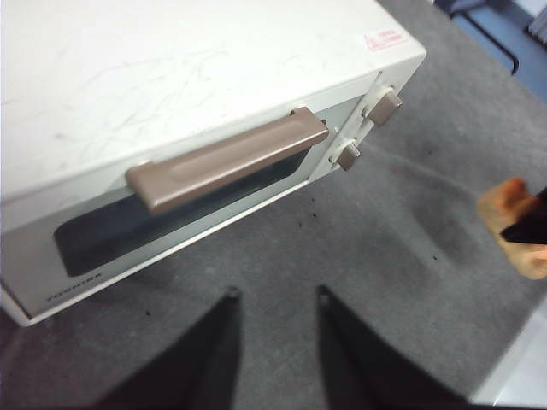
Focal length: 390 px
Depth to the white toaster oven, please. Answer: ~20.6cm.
